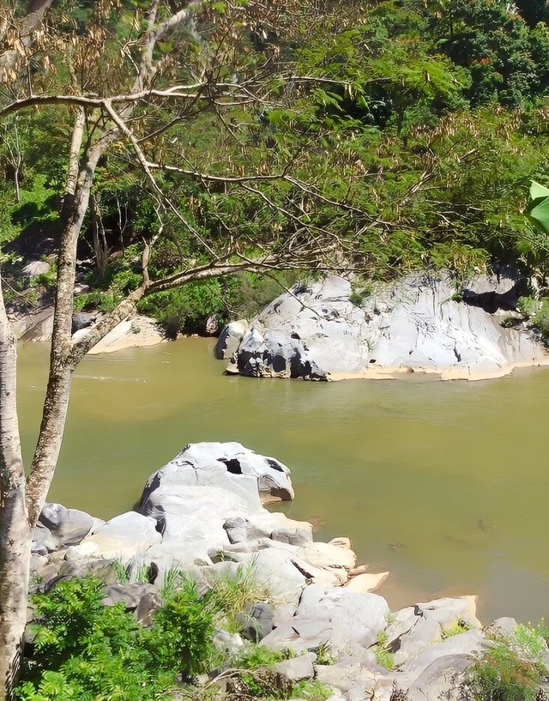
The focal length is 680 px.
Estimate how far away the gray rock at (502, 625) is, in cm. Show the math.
Endpoints: (488, 627), (516, 627)
Real size ≈ 18.8 cm
Size in the image = 516 - 488 = 28 px
Distance = focal length · real size / size in the image = 680 · 18.8 / 28 = 456.6 cm
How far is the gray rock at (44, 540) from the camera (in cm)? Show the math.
Endpoints: (39, 522), (40, 555)
Real size ≈ 28.1 cm
Size in the image = √((40 - 39)² + (555 - 522)²) = 33 px
Distance = focal length · real size / size in the image = 680 · 28.1 / 33 = 579.0 cm
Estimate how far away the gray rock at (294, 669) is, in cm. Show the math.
Endpoints: (274, 670), (315, 658)
Real size ≈ 22.4 cm
Size in the image = √((315 - 274)² + (670 - 658)²) = 43 px
Distance = focal length · real size / size in the image = 680 · 22.4 / 43 = 354.2 cm
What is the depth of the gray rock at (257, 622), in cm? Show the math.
Endpoints: (256, 603), (256, 643)
Real size ≈ 26.2 cm
Size in the image = 643 - 603 = 40 px
Distance = focal length · real size / size in the image = 680 · 26.2 / 40 = 445.4 cm
